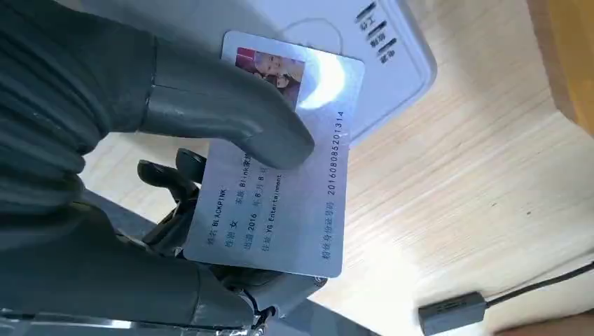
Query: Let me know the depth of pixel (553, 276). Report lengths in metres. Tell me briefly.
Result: It's roughly 0.313 meters from the lens.
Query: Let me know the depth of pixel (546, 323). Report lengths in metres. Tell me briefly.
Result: It's roughly 0.410 meters from the lens.
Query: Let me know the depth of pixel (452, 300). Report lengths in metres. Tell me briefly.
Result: It's roughly 0.322 meters from the lens.
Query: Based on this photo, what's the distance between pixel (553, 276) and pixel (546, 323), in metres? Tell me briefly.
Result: Just about 0.157 meters.
